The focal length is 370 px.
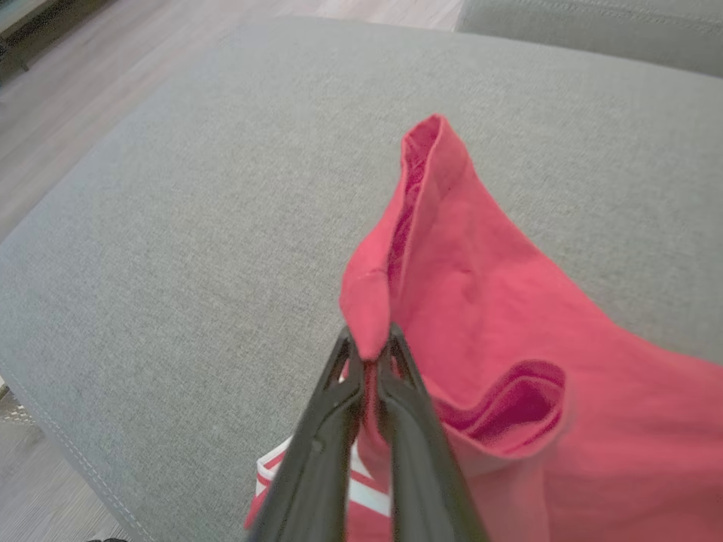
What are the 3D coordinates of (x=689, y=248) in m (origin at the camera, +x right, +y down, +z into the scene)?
(0.172, -0.012, 0.190)

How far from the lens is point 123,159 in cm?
37.5

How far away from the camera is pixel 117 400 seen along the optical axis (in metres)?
0.24

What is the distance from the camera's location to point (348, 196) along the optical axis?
0.872 ft

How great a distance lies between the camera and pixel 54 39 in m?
1.75

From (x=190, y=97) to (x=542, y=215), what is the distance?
1.235 ft

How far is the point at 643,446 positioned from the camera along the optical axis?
138 millimetres

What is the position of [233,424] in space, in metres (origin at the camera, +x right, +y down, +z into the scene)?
(-0.074, 0.089, 0.208)

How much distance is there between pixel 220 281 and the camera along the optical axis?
25.6 centimetres

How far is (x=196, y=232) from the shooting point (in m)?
0.29

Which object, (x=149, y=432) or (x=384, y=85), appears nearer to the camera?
(x=149, y=432)

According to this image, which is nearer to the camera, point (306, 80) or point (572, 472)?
point (572, 472)

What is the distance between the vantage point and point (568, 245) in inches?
8.12

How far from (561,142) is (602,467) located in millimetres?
201

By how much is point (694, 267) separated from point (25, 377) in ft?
1.50

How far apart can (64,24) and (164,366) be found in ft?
7.93

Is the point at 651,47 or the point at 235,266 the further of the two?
the point at 651,47

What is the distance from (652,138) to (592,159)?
4.3 cm

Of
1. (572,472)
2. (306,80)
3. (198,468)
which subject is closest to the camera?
(572,472)

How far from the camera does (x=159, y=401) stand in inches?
9.06

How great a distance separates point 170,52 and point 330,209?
146.3 centimetres

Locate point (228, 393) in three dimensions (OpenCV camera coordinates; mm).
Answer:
(-80, 73, 217)

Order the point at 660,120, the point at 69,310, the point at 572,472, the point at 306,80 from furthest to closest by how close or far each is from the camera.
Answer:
the point at 306,80, the point at 69,310, the point at 660,120, the point at 572,472
